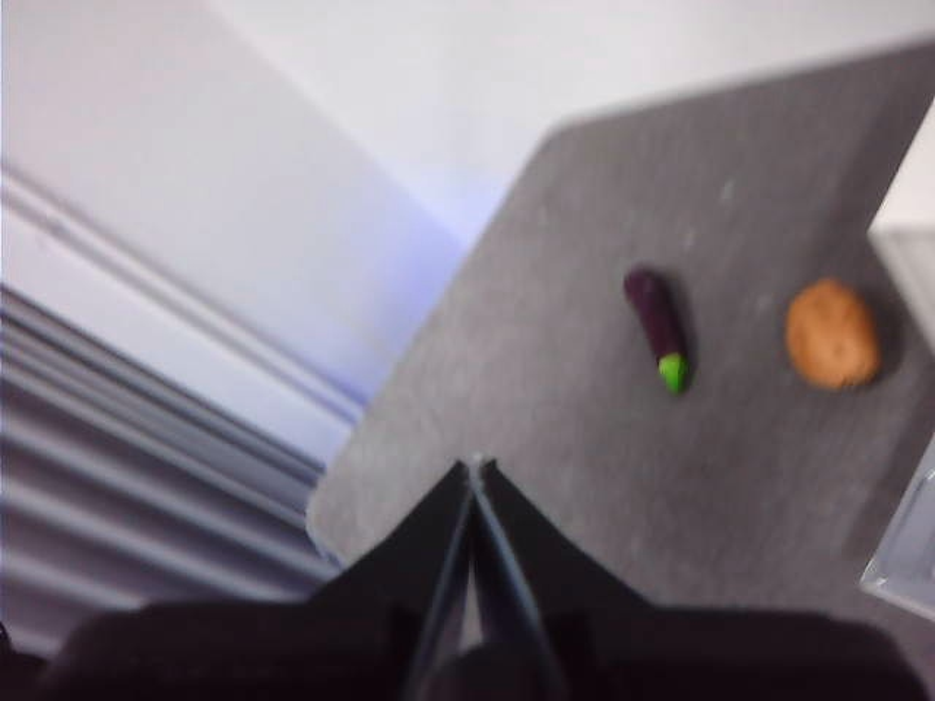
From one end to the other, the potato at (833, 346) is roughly 0.091m.
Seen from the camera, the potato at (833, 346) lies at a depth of 0.505m.
